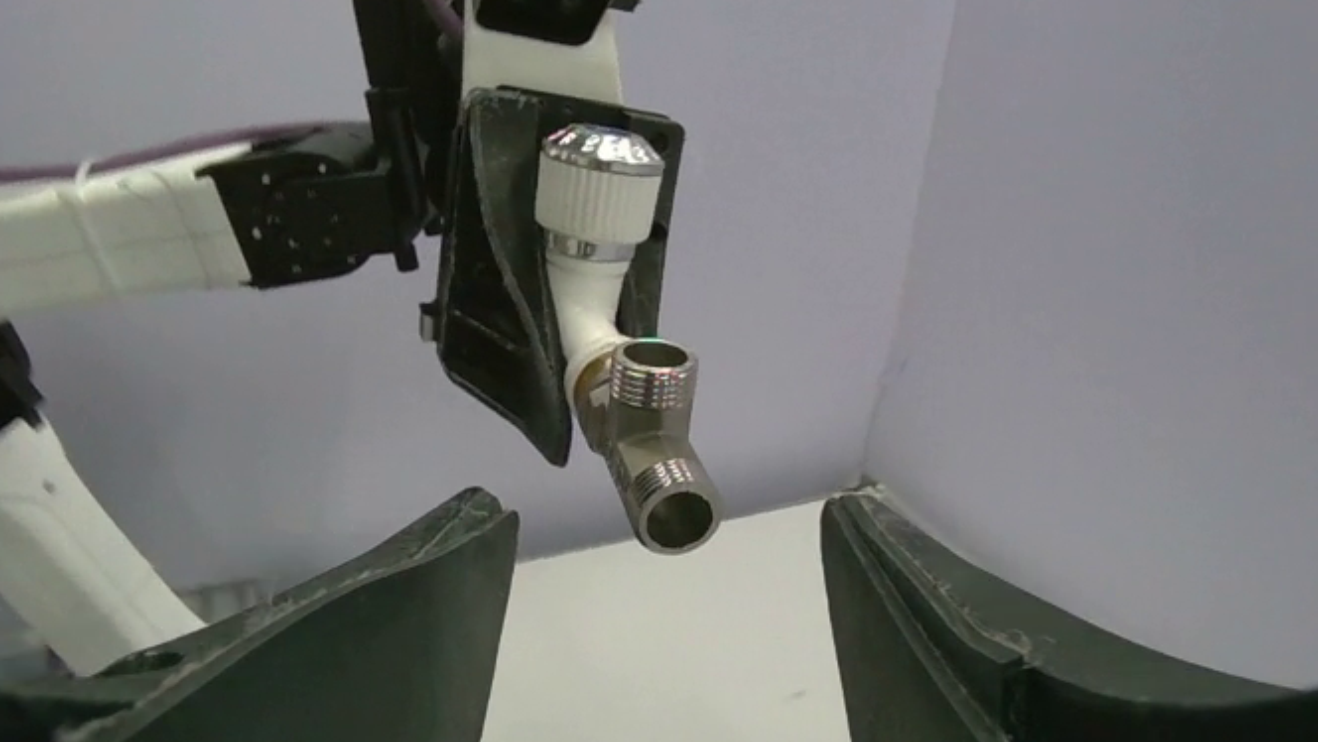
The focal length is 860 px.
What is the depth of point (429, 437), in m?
0.85
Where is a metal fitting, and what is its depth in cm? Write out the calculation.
Location: (636, 385)
Endpoints: (628, 342), (664, 552)
Apparent span = √((664 − 628)² + (552 − 342)²) = 213 px
Physical span ≈ 5.3 cm
Distance = focal length × physical span ÷ apparent span = 860 × 5.3 ÷ 213 = 21.4 cm
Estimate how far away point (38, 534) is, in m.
0.45
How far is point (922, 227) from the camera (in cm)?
97.1
